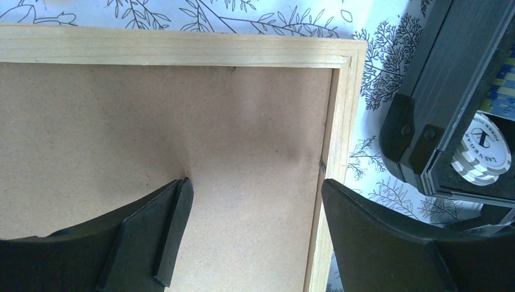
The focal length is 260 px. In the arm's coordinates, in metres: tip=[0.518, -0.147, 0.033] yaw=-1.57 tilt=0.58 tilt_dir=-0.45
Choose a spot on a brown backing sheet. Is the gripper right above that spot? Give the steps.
Brown backing sheet: pixel (113, 129)
Spot straight below the gripper: (250, 173)
Gap right in the picture ~ -0.071 m
Gap up in the picture ~ 0.033 m
Picture right, in the arm's axes = (cos(yaw), sin(yaw)) = (cos(-1.57), sin(-1.57)) = (0.001, -1.000)
Picture up, in the arm's axes = (-sin(yaw), cos(yaw)) = (1.000, 0.001)
Move = gap right * picture right + gap up * picture up = -0.071 * (0.001, -1.000) + 0.033 * (1.000, 0.001) = (0.033, 0.071) m
New position = tip + move = (0.518, -0.147) + (0.033, 0.071) = (0.551, -0.076) m
Length of the move = sqrt(0.033**2 + 0.071**2) = 0.078 m
Lined up (within 0.02 m)? 0.078 >= 0.02, so no
